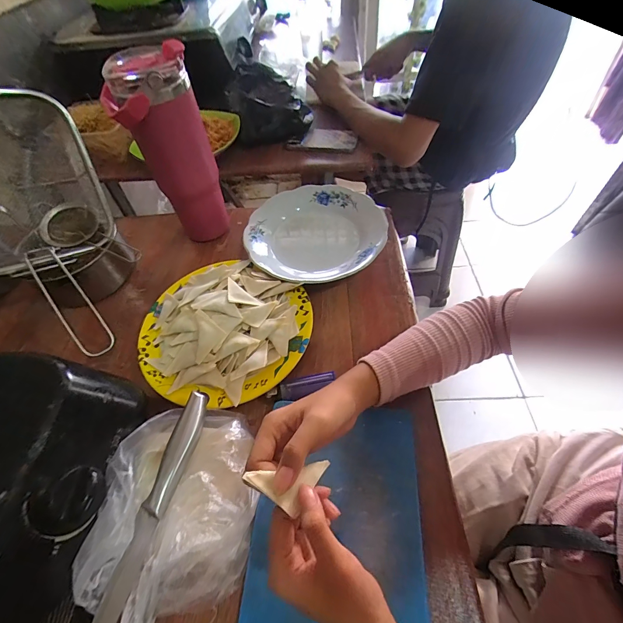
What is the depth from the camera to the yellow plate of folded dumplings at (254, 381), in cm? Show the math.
Edge pixels: (138, 331), (312, 331)
True span parallel to the image plane ~ 21.6 cm
Span in the image = 312 - 138 = 174 px
Focal length ~ 330 px
Distance from the camera = focal length * true span / span in the image = 330 * 21.6 / 174 = 41.0 cm
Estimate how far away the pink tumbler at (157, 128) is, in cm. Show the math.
Edge pixels: (139, 46), (193, 240)
True span parallel to the image plane ~ 27.8 cm
Span in the image = sqrt((193 - 139)**2 + (240 - 46)**2) = 201 px
Distance from the camera = focal length * true span / span in the image = 330 * 27.8 / 201 = 45.6 cm
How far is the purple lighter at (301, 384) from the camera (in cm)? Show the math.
Edge pixels: (268, 397), (335, 377)
True span parallel to the image plane ~ 8.0 cm
Span in the image = sqrt((335 - 268)**2 + (397 - 377)**2) = 70 px
Distance from the camera = focal length * true span / span in the image = 330 * 8.0 / 70 = 37.7 cm
